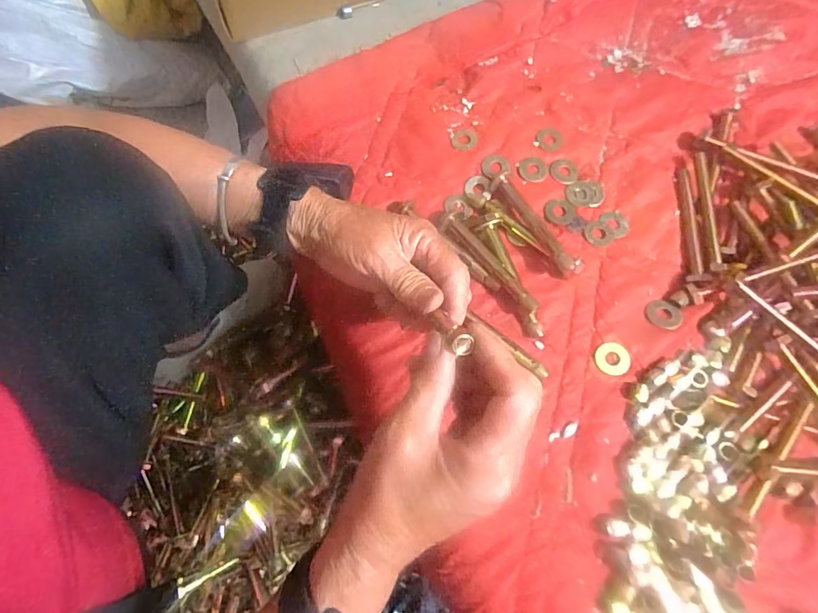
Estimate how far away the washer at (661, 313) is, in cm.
36.0
